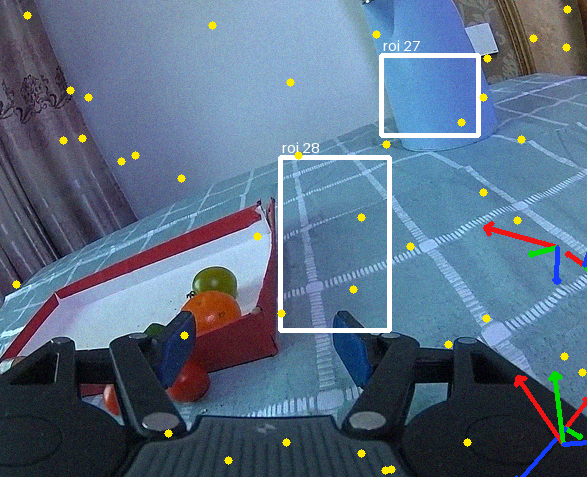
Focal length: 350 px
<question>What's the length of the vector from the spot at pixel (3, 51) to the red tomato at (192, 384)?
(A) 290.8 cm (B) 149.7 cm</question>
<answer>(B)</answer>
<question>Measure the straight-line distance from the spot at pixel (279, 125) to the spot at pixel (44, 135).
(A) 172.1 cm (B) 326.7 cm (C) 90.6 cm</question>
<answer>(C)</answer>
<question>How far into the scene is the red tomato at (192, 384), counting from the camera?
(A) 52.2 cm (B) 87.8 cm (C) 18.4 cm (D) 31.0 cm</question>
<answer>(C)</answer>
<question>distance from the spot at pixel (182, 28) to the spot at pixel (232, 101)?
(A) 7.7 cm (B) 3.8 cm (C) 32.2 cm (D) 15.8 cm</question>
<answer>(C)</answer>
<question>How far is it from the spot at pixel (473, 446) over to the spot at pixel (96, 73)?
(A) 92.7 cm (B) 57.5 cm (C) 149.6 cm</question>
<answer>(C)</answer>
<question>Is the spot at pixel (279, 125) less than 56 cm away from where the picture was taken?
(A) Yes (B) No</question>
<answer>(B)</answer>
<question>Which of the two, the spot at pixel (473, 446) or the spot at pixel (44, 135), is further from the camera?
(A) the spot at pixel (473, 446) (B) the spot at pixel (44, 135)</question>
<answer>(B)</answer>
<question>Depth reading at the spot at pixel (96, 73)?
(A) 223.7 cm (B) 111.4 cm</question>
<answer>(B)</answer>
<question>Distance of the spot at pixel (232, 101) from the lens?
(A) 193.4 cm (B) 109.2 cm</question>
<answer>(B)</answer>
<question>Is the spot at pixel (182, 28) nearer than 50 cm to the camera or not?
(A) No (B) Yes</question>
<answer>(A)</answer>
